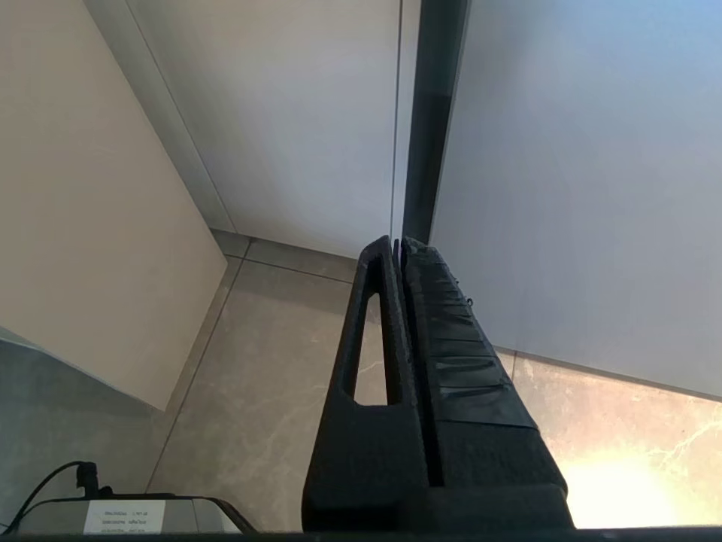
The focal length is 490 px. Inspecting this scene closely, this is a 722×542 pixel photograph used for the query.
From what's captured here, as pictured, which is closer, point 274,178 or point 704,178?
point 704,178

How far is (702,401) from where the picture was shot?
876 millimetres

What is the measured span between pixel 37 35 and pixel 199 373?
601 mm

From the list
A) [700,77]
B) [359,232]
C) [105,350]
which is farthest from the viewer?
[359,232]

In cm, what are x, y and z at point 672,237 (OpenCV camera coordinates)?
(33.0, -3.5, 50.8)

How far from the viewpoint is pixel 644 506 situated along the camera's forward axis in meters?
0.812

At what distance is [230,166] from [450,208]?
0.359 metres

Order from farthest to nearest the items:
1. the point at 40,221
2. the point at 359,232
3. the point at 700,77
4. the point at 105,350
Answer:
the point at 359,232 > the point at 105,350 > the point at 40,221 > the point at 700,77

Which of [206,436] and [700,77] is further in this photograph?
[206,436]

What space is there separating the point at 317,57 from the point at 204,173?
32.7cm

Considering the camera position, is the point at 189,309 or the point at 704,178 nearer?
the point at 704,178

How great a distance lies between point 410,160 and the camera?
2.003ft

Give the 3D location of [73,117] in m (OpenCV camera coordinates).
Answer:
(-0.290, -0.155, 0.483)

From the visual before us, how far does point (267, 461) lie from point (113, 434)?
279 millimetres

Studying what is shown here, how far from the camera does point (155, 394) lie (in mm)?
771

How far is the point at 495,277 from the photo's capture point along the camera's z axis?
67.2 centimetres

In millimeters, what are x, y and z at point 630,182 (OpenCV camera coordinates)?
(254, -83, 453)

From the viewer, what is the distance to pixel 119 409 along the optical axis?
858mm

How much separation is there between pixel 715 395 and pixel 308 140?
2.716ft

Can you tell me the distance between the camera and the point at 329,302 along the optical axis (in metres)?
0.926

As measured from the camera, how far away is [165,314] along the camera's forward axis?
2.457 feet

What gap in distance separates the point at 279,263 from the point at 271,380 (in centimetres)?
22.8

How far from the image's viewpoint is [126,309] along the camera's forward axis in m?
0.649
